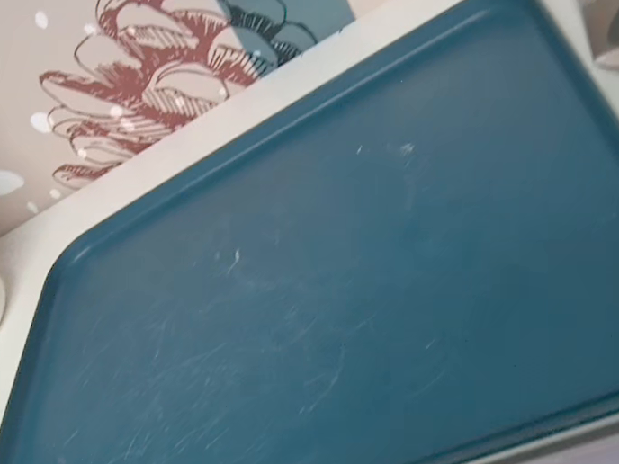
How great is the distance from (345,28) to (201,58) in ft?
0.39

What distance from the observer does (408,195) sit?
1.056 feet

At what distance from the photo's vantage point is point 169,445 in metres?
0.30

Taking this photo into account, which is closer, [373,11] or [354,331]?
[354,331]

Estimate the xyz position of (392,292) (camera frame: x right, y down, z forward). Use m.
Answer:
(0.039, 0.028, 0.284)

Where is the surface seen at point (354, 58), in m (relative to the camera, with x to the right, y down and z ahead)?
(0.031, -0.108, 0.448)

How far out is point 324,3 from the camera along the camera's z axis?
1.610ft

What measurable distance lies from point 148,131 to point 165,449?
320 mm

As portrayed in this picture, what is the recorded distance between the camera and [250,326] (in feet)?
1.05

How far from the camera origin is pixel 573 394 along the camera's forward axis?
0.21 metres

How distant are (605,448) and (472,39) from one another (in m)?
0.25

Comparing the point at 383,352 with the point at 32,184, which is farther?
the point at 32,184

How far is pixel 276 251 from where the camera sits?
1.144 ft

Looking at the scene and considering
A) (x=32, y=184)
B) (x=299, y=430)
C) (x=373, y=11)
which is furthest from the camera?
(x=32, y=184)

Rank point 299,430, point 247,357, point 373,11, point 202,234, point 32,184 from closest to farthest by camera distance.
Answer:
1. point 299,430
2. point 247,357
3. point 202,234
4. point 373,11
5. point 32,184

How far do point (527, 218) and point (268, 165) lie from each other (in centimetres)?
18.8

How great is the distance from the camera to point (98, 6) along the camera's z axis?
49.6 centimetres

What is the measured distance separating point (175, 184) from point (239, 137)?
58mm

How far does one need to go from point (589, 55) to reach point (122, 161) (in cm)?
39.5

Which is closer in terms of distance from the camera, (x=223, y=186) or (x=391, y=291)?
(x=391, y=291)

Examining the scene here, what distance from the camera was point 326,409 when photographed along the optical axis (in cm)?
26.1

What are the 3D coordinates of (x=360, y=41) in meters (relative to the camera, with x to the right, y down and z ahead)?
(0.035, -0.121, 0.459)

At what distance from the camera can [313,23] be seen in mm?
498
